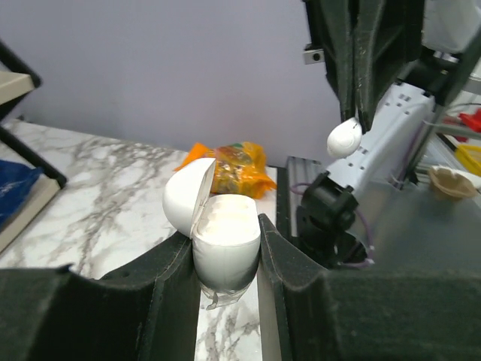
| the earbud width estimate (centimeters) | 2 |
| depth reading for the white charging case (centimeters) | 11 |
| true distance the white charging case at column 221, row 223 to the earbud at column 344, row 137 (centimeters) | 8 |
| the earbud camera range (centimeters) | 15 |
